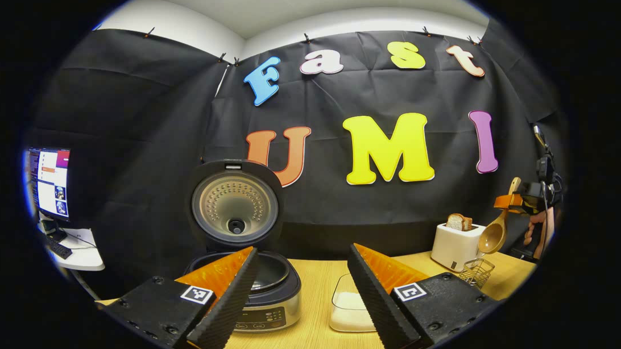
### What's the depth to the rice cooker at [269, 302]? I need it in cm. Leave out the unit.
18.7

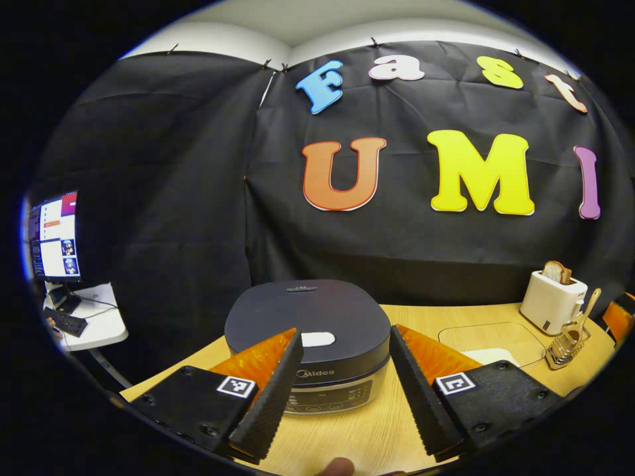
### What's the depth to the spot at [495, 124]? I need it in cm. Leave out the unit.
36.0

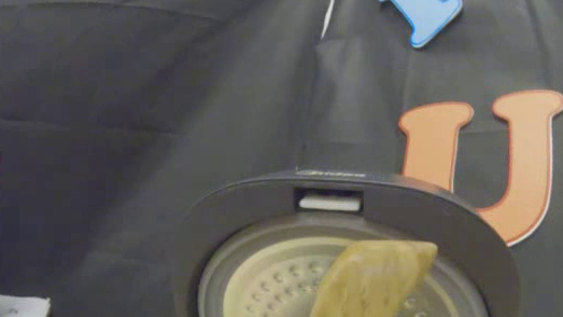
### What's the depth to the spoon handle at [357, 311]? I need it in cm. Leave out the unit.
9.0

